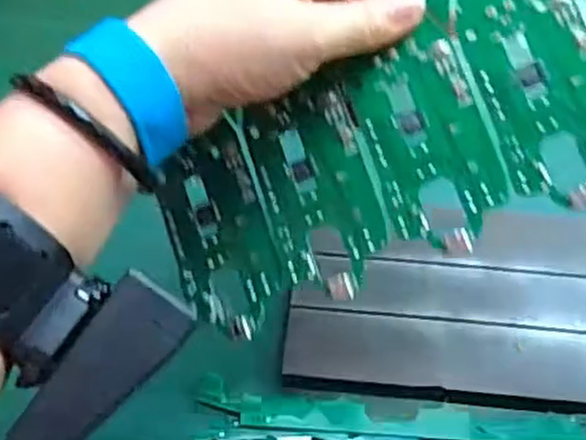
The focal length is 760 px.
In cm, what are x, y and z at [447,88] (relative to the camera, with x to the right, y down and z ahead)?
(6.1, -5.2, 29.8)

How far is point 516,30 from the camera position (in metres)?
0.295

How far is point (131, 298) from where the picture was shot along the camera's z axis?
0.261 meters

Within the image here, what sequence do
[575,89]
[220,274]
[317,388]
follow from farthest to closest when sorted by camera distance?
[317,388]
[220,274]
[575,89]

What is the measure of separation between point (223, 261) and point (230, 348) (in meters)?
0.067

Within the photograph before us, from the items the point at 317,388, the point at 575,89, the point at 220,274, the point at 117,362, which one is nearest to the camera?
the point at 117,362

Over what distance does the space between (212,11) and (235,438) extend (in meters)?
0.196

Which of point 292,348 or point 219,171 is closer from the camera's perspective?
point 219,171

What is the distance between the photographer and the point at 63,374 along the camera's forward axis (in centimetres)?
25.4

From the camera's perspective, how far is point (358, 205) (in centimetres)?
30.3

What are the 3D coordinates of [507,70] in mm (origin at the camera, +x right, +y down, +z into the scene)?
(83, -58, 294)

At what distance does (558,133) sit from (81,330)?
0.614 feet

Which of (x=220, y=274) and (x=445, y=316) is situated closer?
(x=220, y=274)

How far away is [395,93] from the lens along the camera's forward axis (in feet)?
1.002

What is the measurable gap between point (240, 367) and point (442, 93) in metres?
0.164

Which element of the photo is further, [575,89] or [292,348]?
[292,348]

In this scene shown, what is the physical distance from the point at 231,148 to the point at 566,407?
19.7 centimetres

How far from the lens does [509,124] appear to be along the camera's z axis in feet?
0.956

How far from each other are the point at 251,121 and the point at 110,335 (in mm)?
113

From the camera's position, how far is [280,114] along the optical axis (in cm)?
32.0

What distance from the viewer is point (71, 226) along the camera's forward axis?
25.9cm

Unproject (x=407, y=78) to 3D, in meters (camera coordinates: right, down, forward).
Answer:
(0.046, -0.057, 0.305)

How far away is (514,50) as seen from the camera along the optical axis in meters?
0.294
